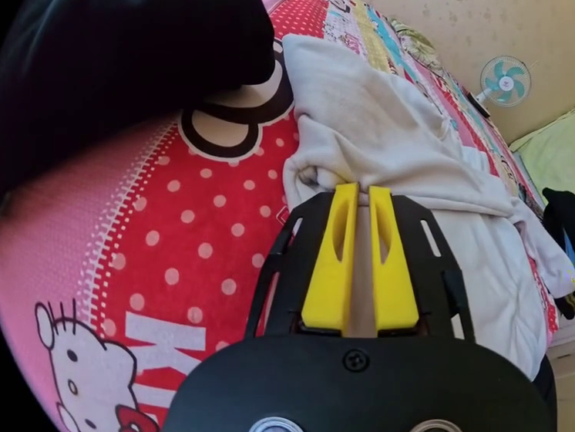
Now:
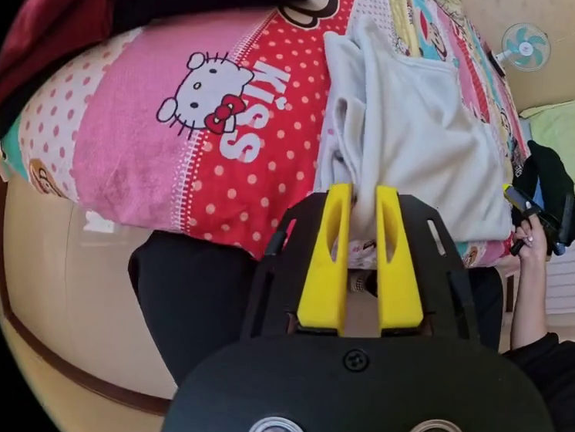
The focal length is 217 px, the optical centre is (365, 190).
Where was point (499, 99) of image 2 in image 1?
[495, 147]
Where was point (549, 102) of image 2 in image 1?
[535, 128]
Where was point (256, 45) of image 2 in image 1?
[117, 255]
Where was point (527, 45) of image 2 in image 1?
[507, 80]
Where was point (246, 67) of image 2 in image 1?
[109, 334]
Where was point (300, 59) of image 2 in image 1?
[220, 263]
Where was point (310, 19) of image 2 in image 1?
[244, 128]
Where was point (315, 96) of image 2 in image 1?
hidden
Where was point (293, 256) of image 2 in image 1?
on the gripper
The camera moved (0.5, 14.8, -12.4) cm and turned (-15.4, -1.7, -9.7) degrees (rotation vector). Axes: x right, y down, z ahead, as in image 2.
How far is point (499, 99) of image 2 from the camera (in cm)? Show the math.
Same point in image 1: (495, 147)
Lens distortion: too large to triangulate
Depth by eye ≈ 102.4 cm
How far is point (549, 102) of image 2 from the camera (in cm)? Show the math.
Same point in image 1: (535, 128)
Lens distortion: too large to triangulate
Depth by eye ≈ 176.5 cm
